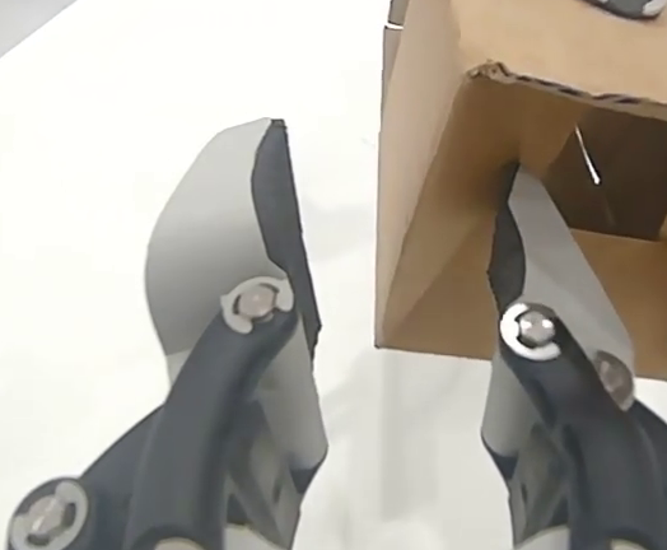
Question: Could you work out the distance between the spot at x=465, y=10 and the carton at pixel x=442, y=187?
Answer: 33 mm

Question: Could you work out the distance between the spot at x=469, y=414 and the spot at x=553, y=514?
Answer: 222 mm

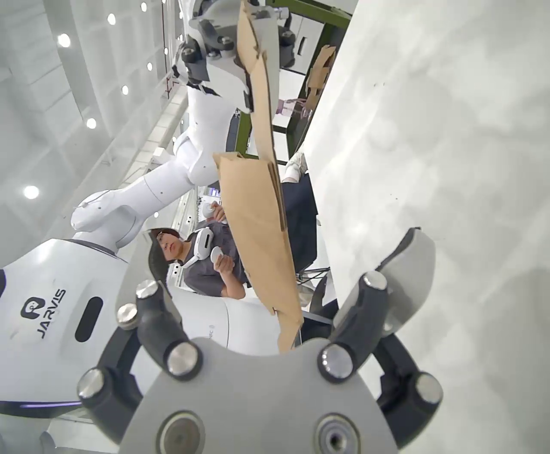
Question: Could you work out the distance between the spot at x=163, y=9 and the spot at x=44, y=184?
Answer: 5510 mm

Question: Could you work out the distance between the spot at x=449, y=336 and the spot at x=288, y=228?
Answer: 504 mm

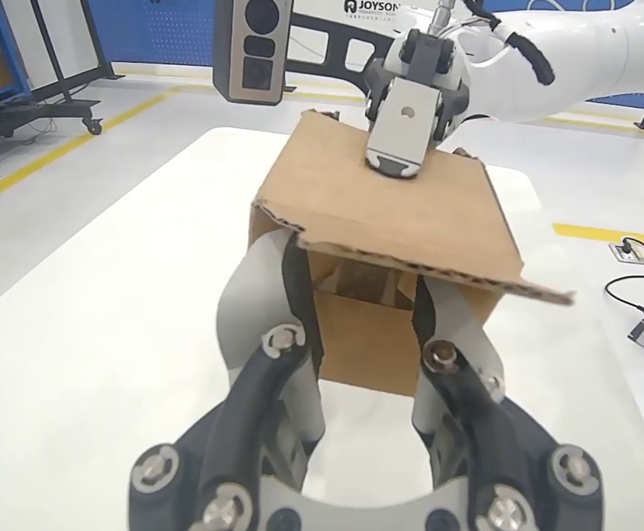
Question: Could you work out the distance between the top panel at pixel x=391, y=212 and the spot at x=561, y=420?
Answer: 279 mm

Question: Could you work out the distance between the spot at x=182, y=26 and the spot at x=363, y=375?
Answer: 3479 mm

